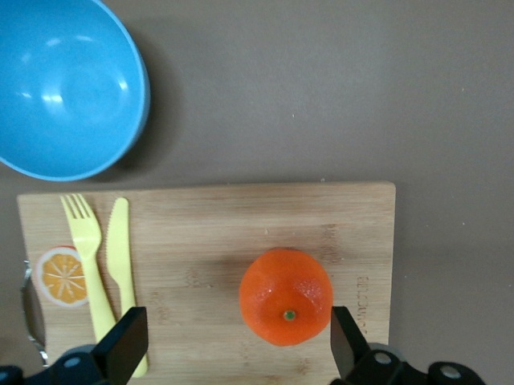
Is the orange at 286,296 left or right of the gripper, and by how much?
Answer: 2.9 centimetres right
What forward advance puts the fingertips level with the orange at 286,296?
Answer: 5.6 centimetres
